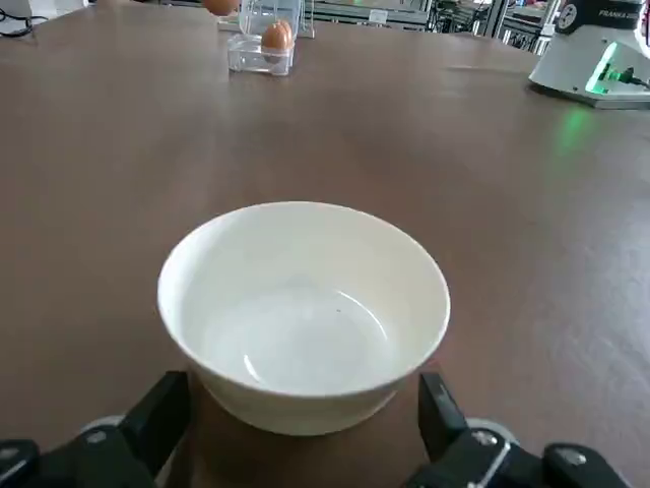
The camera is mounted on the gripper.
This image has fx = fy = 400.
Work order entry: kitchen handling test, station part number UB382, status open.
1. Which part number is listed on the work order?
UB382
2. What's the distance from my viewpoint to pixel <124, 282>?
215 mm
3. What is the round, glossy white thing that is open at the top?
It is an empty bowl.
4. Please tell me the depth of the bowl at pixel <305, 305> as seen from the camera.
199 mm
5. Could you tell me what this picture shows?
A robot's black gripper fingers are on either side of an empty white bowl on a brown table, with eggs and some equipment in the background.
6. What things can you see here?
There is a white bowl, brown eggs with a clear plastic holder, a brown tabletop, black gripper fingers, and a pale device with a green light.
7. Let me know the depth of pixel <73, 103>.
431 mm
